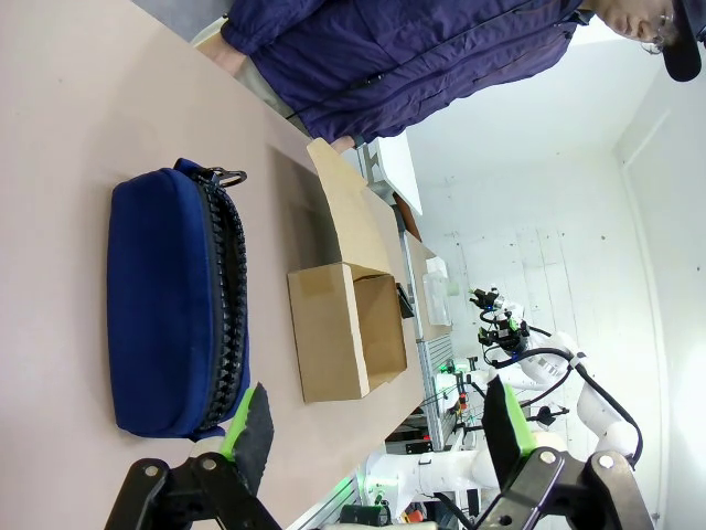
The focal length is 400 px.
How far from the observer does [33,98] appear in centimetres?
21.9

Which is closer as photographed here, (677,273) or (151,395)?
(151,395)

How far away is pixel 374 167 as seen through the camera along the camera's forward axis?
1.56m

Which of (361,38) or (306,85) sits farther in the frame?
(306,85)

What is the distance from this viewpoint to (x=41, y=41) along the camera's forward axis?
22.0 cm

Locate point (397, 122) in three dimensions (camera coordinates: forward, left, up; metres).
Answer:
(0.776, -0.091, 0.303)

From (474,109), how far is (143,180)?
8.236ft

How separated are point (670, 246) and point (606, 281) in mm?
702

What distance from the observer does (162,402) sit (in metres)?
0.24

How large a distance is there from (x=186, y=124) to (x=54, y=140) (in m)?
0.18

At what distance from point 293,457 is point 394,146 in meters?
1.26

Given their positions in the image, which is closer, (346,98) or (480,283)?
(346,98)

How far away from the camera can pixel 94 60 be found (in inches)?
11.02

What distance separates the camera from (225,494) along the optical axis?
3.59 inches

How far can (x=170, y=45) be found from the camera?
1.269ft

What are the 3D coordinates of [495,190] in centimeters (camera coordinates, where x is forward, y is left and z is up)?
(342.5, -129.3, 72.8)

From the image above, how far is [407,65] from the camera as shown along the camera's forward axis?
625 millimetres

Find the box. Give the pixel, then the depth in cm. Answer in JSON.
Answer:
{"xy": [345, 330], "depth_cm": 51.6}
